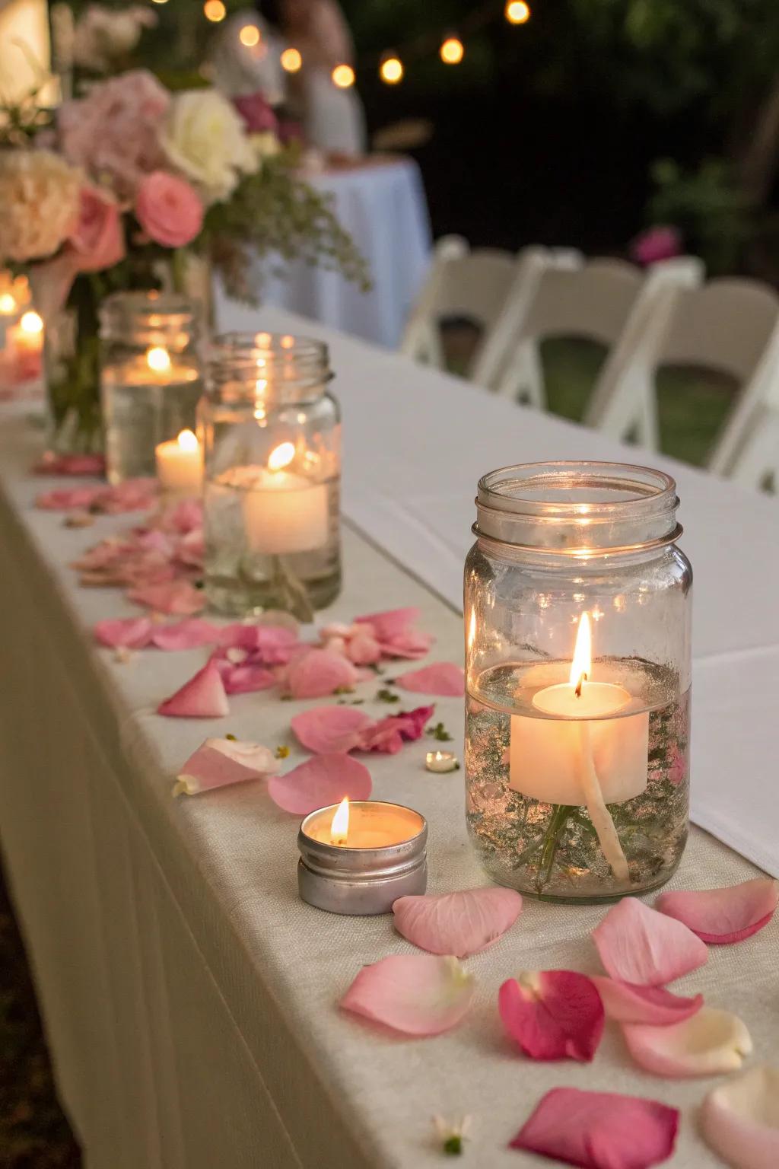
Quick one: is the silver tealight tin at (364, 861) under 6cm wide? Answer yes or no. Yes
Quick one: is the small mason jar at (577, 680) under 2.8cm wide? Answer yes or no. No
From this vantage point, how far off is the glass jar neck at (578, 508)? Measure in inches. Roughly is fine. ~24in
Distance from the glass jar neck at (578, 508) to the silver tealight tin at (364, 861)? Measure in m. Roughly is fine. ~0.12m
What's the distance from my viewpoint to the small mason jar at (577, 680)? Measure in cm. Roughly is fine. ~62cm
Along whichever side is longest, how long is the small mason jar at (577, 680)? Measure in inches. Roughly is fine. ~5in
